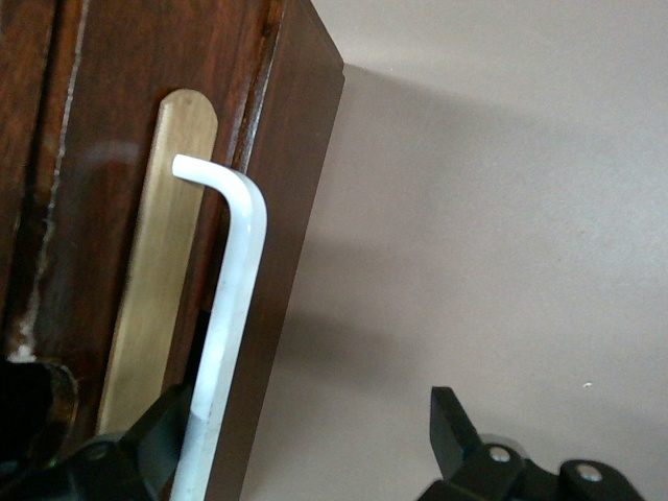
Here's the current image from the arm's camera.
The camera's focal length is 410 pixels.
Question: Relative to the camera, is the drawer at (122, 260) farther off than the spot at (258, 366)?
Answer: Nope.

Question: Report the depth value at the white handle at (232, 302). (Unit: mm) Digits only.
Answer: 127

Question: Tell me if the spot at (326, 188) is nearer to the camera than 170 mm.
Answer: Nope.

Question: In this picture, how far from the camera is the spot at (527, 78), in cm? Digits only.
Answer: 24.3

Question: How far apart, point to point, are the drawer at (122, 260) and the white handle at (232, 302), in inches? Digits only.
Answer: 1.4

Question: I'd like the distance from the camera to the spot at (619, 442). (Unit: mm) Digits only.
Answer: 238

